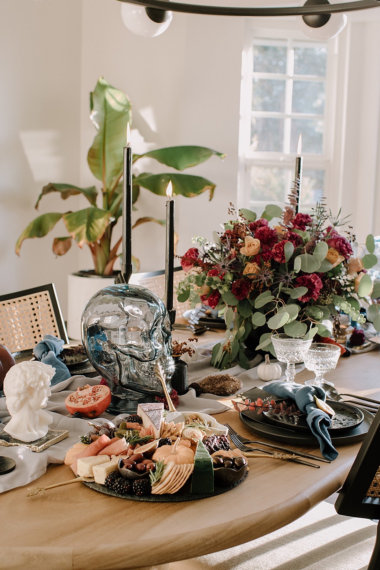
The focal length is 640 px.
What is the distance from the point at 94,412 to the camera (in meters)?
1.26

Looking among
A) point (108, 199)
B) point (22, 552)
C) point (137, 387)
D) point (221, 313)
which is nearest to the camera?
point (22, 552)

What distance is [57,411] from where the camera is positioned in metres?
1.31

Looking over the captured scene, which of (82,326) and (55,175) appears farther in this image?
(55,175)

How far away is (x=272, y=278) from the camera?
5.47 ft

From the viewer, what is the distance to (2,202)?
403 cm

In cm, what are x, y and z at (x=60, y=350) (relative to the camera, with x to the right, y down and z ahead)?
(-34, 17, 168)

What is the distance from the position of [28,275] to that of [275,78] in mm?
2065

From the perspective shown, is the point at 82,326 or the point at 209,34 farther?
the point at 209,34

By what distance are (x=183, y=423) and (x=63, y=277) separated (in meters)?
3.40

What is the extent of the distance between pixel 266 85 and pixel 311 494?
3580 mm

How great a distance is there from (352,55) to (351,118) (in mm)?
386

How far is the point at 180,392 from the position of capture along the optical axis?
1.44m

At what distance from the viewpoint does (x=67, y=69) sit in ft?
14.1

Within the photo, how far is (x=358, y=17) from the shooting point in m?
3.88

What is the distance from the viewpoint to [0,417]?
128 centimetres

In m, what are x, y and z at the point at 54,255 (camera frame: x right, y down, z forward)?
(-0.92, -0.20, 4.36)

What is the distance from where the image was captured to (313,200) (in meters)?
4.27

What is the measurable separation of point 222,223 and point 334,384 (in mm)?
2653

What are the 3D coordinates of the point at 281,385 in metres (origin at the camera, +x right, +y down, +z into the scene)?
(0.19, 0.21, 1.35)

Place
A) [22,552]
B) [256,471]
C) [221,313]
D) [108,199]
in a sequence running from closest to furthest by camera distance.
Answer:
1. [22,552]
2. [256,471]
3. [221,313]
4. [108,199]

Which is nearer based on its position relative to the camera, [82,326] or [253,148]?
[82,326]

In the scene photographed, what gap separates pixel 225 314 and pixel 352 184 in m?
2.72
